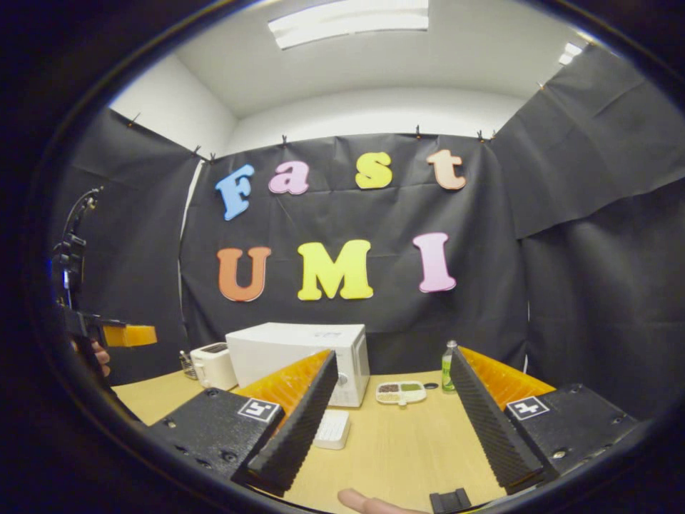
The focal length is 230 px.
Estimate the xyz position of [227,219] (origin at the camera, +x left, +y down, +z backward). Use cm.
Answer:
(66.4, -23.7, -116.7)

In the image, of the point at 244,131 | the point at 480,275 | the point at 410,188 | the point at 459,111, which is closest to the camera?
the point at 480,275

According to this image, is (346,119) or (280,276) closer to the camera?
(280,276)

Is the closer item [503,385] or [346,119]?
[503,385]

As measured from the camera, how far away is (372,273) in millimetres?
1002

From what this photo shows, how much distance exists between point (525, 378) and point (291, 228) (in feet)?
3.71

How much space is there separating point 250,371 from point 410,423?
49.7cm

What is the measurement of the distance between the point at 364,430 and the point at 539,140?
4.520 feet

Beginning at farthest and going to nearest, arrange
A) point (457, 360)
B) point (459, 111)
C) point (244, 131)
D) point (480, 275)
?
point (244, 131) → point (459, 111) → point (480, 275) → point (457, 360)

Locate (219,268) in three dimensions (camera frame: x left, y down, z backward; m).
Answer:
(0.673, 0.066, -1.110)

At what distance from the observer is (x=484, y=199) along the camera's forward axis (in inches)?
37.41

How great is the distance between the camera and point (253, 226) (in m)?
1.14

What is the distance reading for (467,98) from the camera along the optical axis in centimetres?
143.7

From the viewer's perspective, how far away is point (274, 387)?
98 millimetres

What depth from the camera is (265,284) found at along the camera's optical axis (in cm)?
106.5

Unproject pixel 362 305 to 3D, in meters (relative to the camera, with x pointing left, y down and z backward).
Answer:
(-0.082, 0.238, -0.974)

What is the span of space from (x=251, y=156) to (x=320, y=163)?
0.49 m

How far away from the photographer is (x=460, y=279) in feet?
2.97

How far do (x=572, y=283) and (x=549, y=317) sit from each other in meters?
0.20

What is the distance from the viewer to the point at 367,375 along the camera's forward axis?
73.0 centimetres

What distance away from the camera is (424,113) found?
146.0 centimetres

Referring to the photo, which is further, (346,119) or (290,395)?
(346,119)

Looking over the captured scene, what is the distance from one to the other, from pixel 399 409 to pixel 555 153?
1204 millimetres
